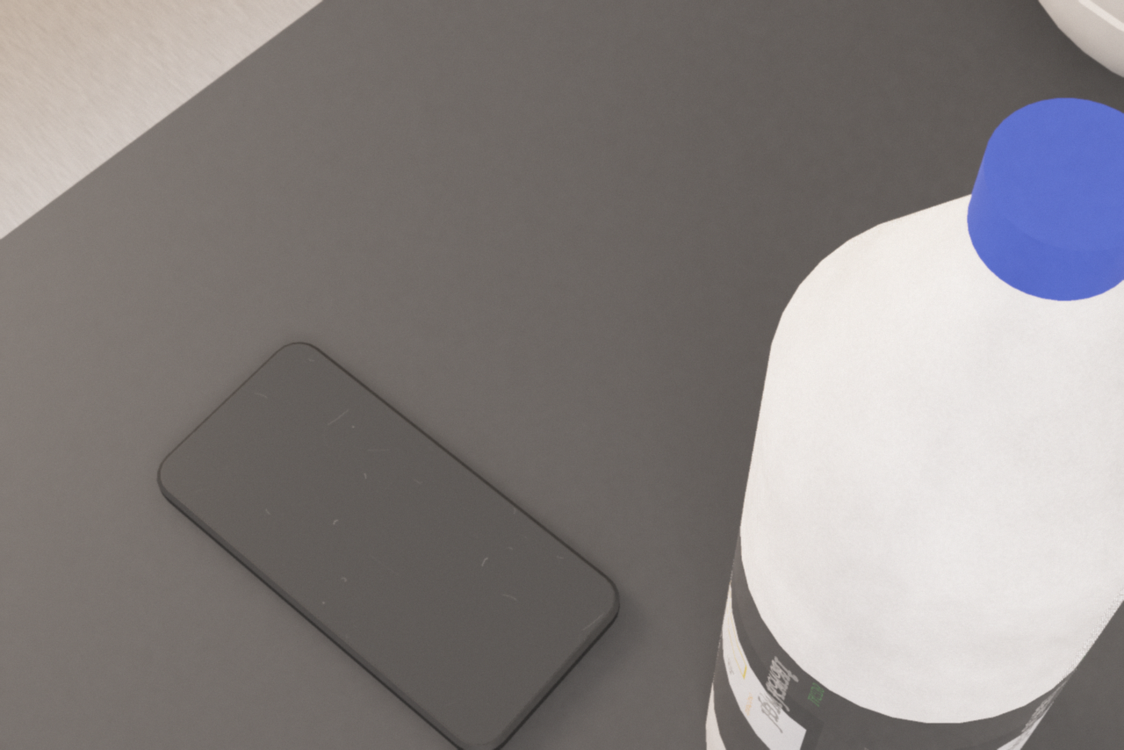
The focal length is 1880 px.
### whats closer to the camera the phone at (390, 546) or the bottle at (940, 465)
bottle

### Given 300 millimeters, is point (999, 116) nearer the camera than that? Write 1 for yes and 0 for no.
0

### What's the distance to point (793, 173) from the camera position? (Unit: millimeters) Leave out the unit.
680

